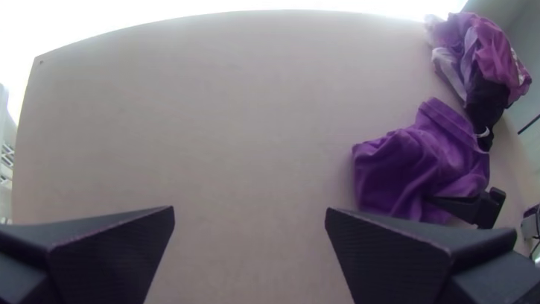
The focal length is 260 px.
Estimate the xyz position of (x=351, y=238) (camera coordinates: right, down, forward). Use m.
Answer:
(0.030, 0.032, 0.088)

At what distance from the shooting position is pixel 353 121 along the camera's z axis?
0.374 meters

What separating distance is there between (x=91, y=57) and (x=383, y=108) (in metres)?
0.497

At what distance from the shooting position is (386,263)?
0.067 meters

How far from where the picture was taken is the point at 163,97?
0.321m

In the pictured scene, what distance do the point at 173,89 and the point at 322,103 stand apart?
8.53 inches

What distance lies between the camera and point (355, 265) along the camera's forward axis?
0.276 feet

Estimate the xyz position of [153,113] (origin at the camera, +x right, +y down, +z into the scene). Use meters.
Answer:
(-0.151, -0.050, 0.306)

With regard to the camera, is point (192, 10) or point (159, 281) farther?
point (192, 10)

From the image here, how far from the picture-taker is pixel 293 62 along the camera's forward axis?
40.4 cm

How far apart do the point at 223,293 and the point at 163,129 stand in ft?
0.677

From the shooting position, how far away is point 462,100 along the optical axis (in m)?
0.502

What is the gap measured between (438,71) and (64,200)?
2.504ft

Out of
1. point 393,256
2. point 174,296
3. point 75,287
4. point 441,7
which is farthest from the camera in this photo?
point 441,7

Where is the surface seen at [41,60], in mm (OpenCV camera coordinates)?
(-409, -167, 304)

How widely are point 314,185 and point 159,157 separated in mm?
189

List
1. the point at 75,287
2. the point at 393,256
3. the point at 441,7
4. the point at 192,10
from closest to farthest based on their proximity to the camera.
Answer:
the point at 75,287
the point at 393,256
the point at 192,10
the point at 441,7

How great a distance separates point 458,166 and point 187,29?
1.612 ft

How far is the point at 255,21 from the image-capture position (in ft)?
1.439

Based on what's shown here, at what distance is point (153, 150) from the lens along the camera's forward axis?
28.5cm

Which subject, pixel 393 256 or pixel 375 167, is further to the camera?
pixel 375 167

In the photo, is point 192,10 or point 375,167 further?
point 192,10

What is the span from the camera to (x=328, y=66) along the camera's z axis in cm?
42.0
